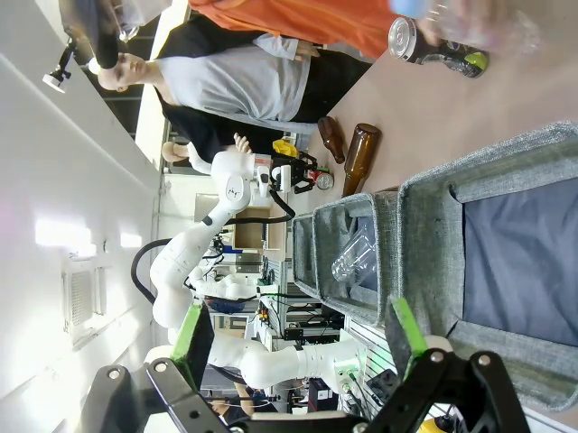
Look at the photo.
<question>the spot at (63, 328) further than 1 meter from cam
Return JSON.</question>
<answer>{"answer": true}</answer>
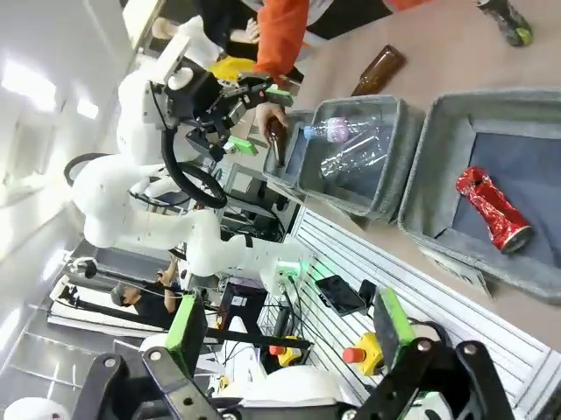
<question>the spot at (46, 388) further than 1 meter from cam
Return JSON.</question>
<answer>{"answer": true}</answer>
